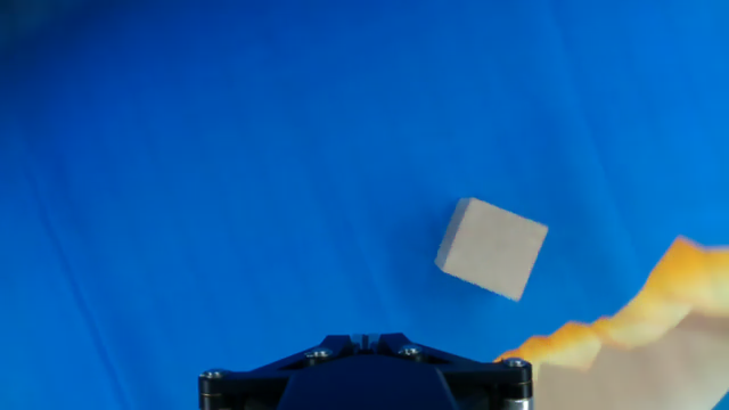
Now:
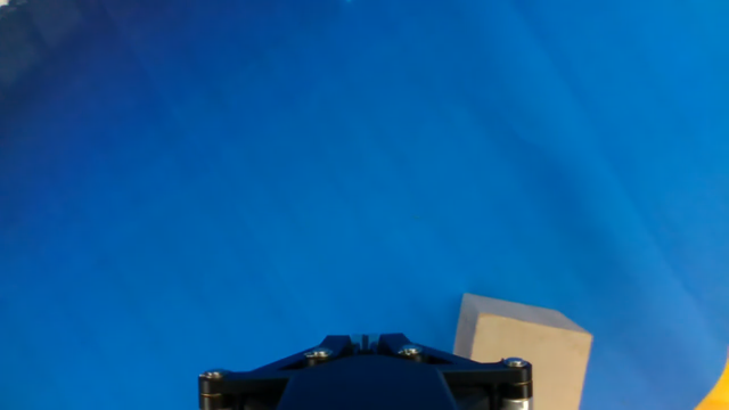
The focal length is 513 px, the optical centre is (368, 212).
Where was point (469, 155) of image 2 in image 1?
[445, 78]
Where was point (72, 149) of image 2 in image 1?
[145, 80]
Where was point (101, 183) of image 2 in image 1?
[167, 105]
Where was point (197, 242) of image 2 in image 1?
[240, 148]
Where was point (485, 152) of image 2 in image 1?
[457, 76]
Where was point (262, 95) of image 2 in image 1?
[289, 36]
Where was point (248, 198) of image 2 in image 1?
[279, 114]
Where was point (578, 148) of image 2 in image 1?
[526, 72]
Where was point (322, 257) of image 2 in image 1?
[335, 158]
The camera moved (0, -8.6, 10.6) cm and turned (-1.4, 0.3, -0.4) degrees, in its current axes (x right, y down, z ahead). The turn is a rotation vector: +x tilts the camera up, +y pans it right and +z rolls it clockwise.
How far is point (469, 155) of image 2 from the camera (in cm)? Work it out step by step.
Match in image 1: (445, 78)
Lens distortion: small
Corrected for the turn = (445, 78) rotated by (1.4, -0.3, 0.4) degrees = (444, 65)
Parallax in y = 65 − 155 = -90 px
Pixels from centre = 65 − 212 = -147 px
Depth = (focal length × move down − pixels from centre × move ahead) / parallax = (513 × (-8.6) − (-147) × 10.6) / (-90) = (-4411.8 − (-1558.2)) / (-90) = -2853.6 / (-90) = 31.7 cm
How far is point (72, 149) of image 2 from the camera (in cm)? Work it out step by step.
Match in image 1: (145, 80)
Lens distortion: small
Corrected for the turn = (145, 80) rotated by (1.4, -0.3, 0.4) degrees = (141, 65)
Parallax in y = 65 − 149 = -84 px
Pixels from centre = 65 − 212 = -147 px
Depth = (focal length × move down − pixels from centre × move ahead) / parallax = (513 × (-8.6) − (-147) × 10.6) / (-84) = (-4411.8 − (-1558.2)) / (-84) = -2853.6 / (-84) = 34.0 cm
